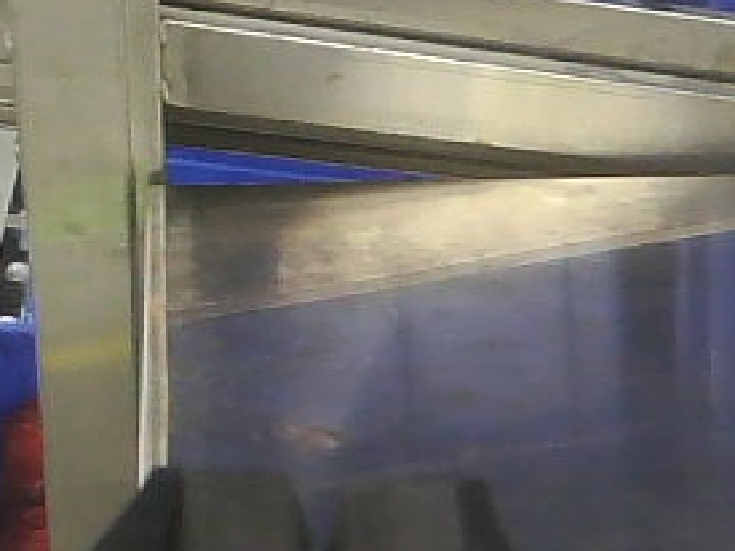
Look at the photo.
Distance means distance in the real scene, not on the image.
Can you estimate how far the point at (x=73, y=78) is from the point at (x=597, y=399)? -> 272 mm.
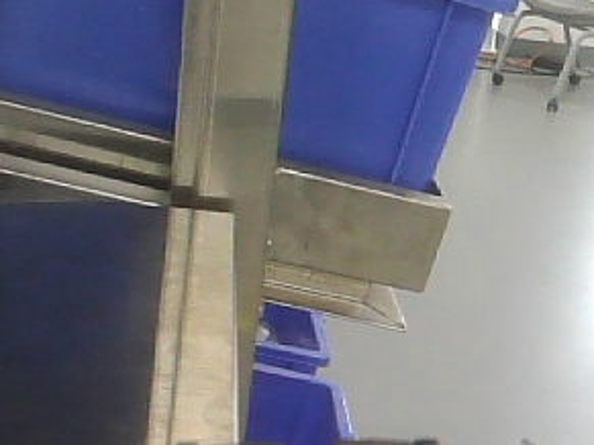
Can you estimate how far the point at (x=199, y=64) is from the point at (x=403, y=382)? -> 1332 mm.
